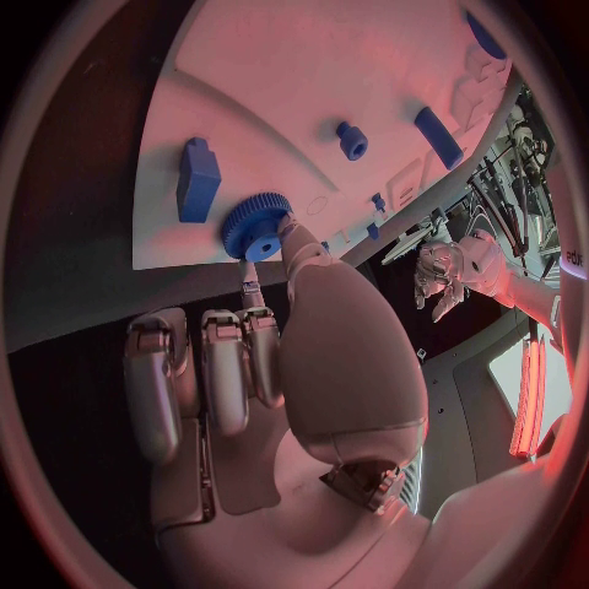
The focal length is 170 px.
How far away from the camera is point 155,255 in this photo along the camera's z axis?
0.10 metres

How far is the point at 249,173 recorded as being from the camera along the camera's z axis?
8.6cm

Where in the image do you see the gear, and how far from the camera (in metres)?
[254,227], 0.111 metres

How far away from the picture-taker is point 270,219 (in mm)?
113

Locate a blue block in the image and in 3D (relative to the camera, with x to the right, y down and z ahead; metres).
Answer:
(195, 178), at (-0.034, -0.033, 0.048)

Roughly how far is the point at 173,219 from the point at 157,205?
14 millimetres

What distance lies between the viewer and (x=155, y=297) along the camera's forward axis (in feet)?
0.48

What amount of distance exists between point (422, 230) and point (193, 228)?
5.810 feet

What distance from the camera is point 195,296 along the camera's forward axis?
199 millimetres

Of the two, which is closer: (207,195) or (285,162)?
(207,195)

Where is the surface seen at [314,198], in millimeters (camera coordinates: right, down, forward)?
(22, -70, 139)

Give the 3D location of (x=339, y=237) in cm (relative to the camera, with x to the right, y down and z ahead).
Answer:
(8.1, -7.5, 25.9)

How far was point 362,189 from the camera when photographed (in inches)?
5.99

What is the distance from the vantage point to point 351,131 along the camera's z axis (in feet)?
0.21

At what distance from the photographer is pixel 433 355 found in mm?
2162

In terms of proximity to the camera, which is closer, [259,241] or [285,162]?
[285,162]

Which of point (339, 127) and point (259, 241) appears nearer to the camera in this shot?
point (339, 127)

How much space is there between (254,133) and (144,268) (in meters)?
0.11
